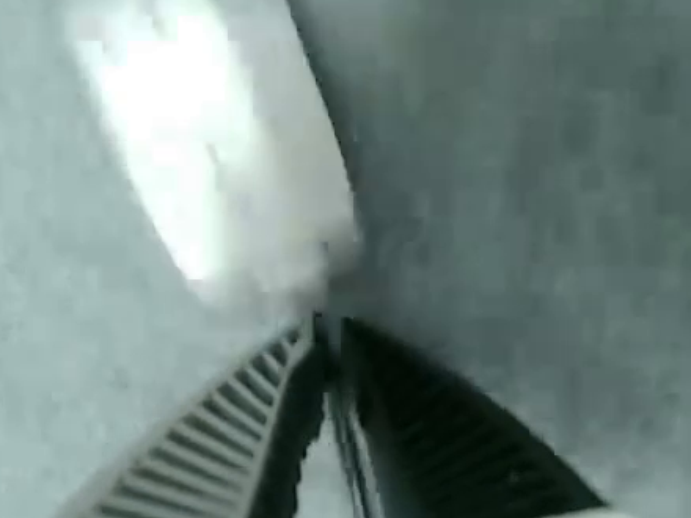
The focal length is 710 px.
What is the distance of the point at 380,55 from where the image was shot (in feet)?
0.382

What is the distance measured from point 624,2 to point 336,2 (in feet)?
0.148

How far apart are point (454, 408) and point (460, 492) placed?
16mm

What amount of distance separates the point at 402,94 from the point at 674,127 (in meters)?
0.043

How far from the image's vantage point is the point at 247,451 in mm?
94

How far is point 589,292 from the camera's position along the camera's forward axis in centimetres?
12.0

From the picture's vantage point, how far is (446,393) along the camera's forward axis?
102 mm

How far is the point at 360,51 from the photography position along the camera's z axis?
0.385ft

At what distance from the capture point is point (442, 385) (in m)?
0.103

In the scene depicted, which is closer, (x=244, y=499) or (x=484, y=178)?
(x=244, y=499)

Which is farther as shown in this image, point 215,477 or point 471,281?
point 471,281

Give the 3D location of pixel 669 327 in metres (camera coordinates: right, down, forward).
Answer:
(0.054, 0.011, 0.118)

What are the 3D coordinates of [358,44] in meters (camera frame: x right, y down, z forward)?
(0.002, -0.036, 0.117)

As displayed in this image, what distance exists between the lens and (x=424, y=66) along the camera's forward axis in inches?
4.52

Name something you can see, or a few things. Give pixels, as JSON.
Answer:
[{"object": "blurred white outlet socket", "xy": [201, 123]}]

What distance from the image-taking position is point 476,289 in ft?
0.414
